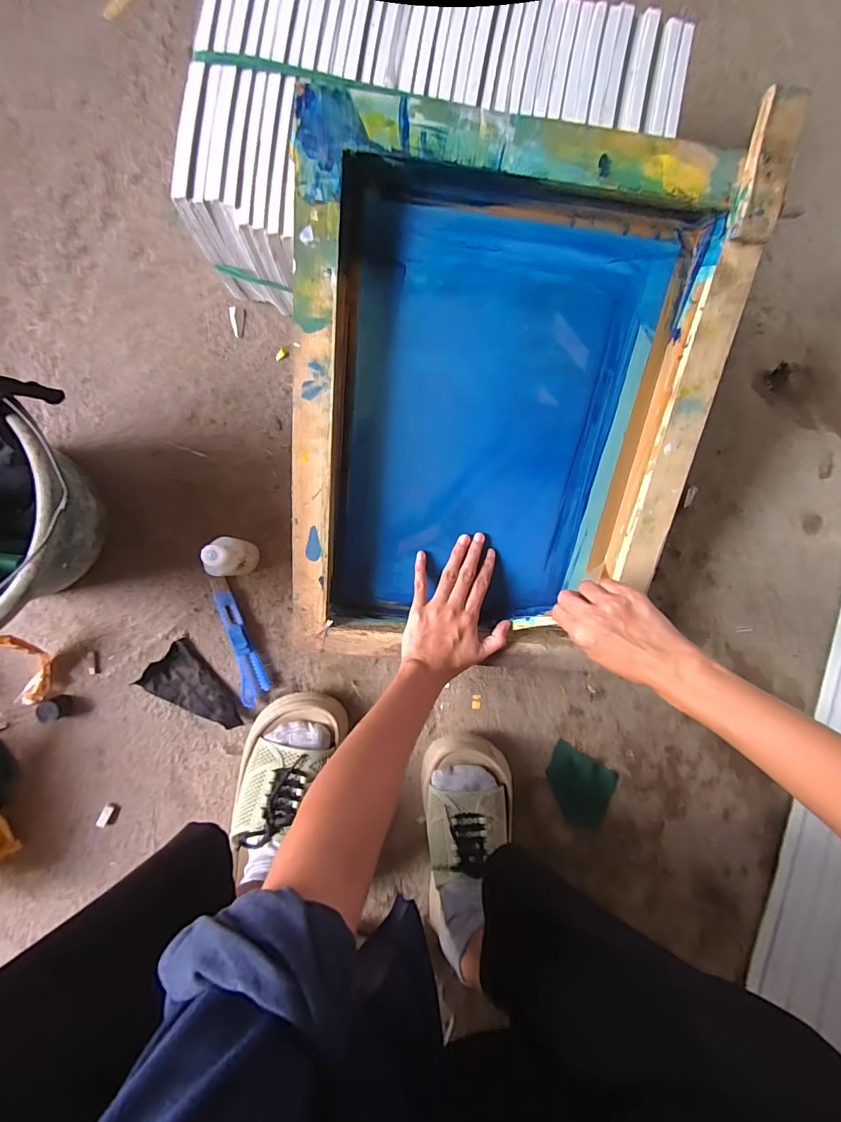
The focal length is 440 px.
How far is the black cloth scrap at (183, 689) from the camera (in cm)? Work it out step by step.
Edges: (169, 647), (243, 725)
Actual size across the line of sight ≈ 12.0 cm
Size in pixels = √((243 − 169)² + (725 − 647)²) = 108 px
Distance = focal length × actual size ÷ size in pixels = 440 × 12.0 ÷ 108 = 48.9 cm
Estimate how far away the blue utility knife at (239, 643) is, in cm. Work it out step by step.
Edges: (221, 579), (256, 708)
Actual size across the line of sight ≈ 15.0 cm
Size in pixels = √((256 − 221)² + (708 − 579)²) = 134 px
Distance = focal length × actual size ÷ size in pixels = 440 × 15.0 ÷ 134 = 49.3 cm
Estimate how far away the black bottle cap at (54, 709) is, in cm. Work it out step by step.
Edges: (35, 715), (74, 703)
Actual size across the line of sight ≈ 4.4 cm
Size in pixels = √((74 − 35)² + (715 − 703)²) = 41 px
Distance = focal length × actual size ÷ size in pixels = 440 × 4.4 ÷ 41 = 47.2 cm
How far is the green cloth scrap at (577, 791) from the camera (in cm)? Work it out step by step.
Edges: (595, 759), (569, 825)
Actual size across the line of sight ≈ 8.7 cm
Size in pixels = √((595 − 569)² + (825 − 759)²) = 71 px
Distance = focal length × actual size ÷ size in pixels = 440 × 8.7 ÷ 71 = 53.9 cm
